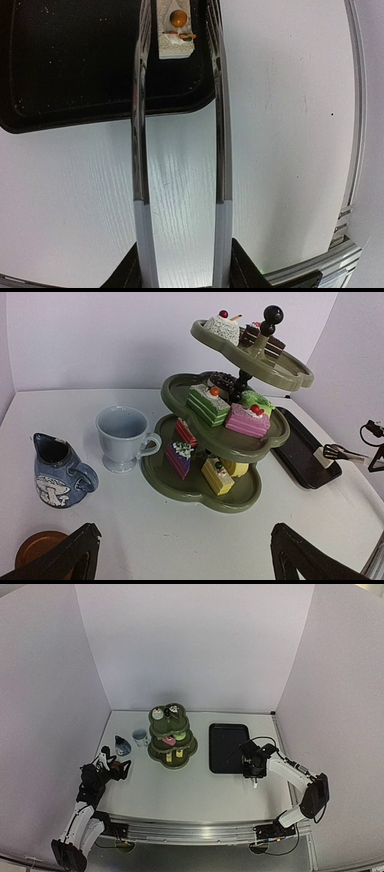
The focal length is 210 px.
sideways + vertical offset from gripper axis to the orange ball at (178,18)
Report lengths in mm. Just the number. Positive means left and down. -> [+5, -112]
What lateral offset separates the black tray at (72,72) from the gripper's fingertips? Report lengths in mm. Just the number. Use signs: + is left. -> +110
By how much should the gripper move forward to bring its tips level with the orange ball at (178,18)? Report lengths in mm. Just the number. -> 103
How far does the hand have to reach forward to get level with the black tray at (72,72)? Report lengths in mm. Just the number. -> 126
